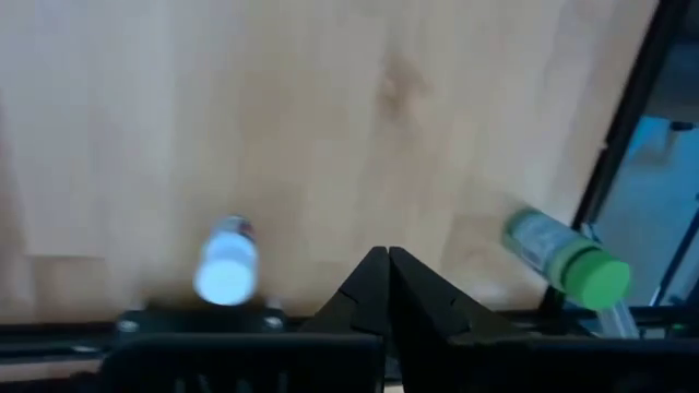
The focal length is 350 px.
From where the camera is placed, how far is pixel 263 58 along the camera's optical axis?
23.7cm

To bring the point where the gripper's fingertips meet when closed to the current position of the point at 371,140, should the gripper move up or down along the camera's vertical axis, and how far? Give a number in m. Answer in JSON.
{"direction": "up", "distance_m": 0.066}

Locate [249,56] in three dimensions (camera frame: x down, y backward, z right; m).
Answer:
(-0.095, -0.234, -0.068)

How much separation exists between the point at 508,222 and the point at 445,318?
31.2 cm

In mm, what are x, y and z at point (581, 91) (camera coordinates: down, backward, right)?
(-95, -308, 202)

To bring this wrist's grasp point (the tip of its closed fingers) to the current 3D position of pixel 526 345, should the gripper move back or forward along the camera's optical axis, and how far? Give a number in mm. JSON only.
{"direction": "back", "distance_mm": 75}

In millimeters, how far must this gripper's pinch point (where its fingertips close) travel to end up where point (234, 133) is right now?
181

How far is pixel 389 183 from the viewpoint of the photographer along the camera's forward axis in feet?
0.97

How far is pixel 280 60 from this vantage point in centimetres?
23.9

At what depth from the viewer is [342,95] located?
0.848ft

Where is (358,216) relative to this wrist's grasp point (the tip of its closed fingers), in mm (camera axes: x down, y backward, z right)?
(-5, -190, -5)

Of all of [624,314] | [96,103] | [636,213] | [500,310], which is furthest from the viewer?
[636,213]

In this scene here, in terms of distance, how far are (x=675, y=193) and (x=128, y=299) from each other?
1.66m

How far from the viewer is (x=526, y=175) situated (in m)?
0.33

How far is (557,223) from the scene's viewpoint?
0.31m

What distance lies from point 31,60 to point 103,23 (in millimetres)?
47

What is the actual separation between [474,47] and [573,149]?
0.482ft

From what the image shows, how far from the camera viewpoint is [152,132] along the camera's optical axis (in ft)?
0.78

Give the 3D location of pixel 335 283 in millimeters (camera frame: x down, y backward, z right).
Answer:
(76, -319, -15)

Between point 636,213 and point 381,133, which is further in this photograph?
point 636,213

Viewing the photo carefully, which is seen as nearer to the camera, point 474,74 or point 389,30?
point 389,30

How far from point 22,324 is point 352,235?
26.0 centimetres

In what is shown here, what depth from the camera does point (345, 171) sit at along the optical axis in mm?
282

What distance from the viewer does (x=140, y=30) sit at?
8.42 inches

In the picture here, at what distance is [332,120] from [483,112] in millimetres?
127

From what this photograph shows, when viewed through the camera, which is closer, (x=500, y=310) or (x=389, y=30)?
(x=389, y=30)

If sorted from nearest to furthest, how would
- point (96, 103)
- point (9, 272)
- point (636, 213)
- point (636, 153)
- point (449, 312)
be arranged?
point (449, 312), point (96, 103), point (9, 272), point (636, 153), point (636, 213)
